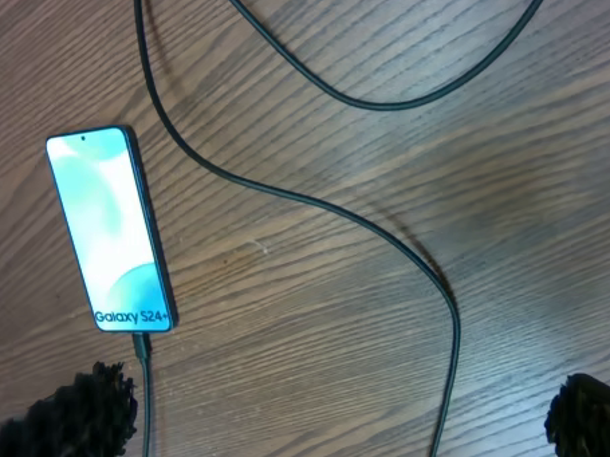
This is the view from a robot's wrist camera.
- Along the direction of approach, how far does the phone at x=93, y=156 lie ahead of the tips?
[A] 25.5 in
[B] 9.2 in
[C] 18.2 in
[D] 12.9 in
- B
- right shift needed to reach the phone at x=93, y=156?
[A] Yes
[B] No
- B
